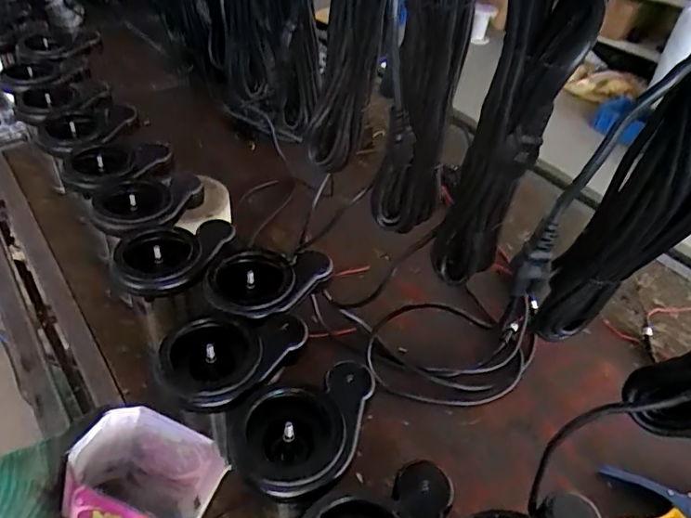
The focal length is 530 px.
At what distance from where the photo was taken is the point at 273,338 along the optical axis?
0.637 meters

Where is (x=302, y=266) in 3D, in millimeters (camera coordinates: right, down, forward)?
(-59, 11, 727)

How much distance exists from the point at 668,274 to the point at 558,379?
415mm

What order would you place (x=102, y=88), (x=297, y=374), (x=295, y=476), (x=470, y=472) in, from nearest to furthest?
(x=295, y=476) < (x=297, y=374) < (x=470, y=472) < (x=102, y=88)

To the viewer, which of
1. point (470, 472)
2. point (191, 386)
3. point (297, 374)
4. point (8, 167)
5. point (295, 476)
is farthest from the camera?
point (8, 167)

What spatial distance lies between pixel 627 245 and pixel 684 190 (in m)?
0.055

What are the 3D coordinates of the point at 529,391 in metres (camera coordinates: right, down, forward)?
(0.278, 0.199, 0.799)

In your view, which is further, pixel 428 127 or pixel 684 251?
pixel 684 251

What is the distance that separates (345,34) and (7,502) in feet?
1.722

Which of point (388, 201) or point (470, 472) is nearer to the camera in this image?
point (388, 201)

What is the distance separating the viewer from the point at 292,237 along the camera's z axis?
1009 millimetres

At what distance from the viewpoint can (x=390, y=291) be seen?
904 mm

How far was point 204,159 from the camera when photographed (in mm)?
1129

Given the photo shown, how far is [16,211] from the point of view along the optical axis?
40.74 inches

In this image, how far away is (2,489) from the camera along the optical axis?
0.346 m

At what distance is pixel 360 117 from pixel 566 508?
46.8 cm

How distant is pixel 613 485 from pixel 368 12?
0.668 meters

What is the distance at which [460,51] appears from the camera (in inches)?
18.66

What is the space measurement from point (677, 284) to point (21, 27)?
55.52 inches

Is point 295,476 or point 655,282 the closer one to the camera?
point 295,476

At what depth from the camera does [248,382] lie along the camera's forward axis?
56.1cm

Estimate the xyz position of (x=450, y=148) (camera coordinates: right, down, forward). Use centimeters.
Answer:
(10.7, -11.3, 53.9)

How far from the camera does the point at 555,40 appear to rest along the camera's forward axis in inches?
13.70
